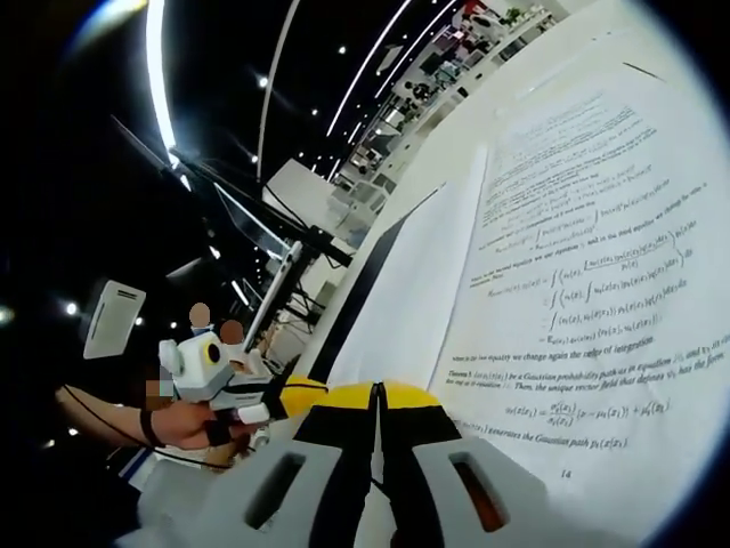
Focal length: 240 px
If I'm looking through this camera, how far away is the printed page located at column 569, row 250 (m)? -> Approx. 0.075m
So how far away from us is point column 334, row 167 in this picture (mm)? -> Approx. 5047mm
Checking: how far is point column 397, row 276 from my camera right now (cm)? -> Approx. 25.3cm
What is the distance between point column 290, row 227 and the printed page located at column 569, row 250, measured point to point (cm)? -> Approx. 65.8cm
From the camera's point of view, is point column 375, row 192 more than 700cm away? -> No
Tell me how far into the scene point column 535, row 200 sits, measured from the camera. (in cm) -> Approx. 10.9cm
